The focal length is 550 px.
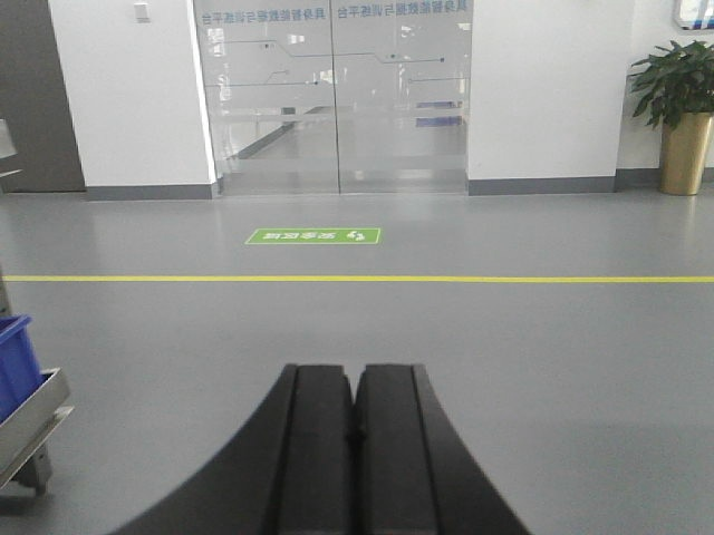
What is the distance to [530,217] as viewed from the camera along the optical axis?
333.9 cm

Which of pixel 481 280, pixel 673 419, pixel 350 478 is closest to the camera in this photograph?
pixel 350 478

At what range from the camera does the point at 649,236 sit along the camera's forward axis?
295.5 centimetres

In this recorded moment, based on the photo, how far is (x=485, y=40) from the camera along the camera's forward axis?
3585 millimetres

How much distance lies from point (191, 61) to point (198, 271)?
1.594 m

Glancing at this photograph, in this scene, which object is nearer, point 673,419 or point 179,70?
point 673,419

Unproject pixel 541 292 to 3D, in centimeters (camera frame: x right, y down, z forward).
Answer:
(77.4, 20.0, 237.5)

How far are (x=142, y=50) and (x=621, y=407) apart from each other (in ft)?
10.819

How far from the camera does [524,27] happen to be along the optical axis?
11.655 ft

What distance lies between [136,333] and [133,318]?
14.5 centimetres

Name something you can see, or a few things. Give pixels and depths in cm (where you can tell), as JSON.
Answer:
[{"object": "metal cart", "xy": [35, 419], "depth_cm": 114.0}, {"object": "blue bin", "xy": [15, 362]}]

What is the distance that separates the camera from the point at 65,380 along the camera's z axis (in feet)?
4.081

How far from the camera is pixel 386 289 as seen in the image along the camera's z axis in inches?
96.77

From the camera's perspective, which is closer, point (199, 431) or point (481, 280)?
point (199, 431)

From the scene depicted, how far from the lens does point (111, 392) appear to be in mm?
1798

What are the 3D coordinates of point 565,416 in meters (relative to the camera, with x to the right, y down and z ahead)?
(0.584, 0.467, 1.614)

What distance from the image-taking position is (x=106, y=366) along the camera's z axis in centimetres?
194.5

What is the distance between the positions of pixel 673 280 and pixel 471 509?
2.692m
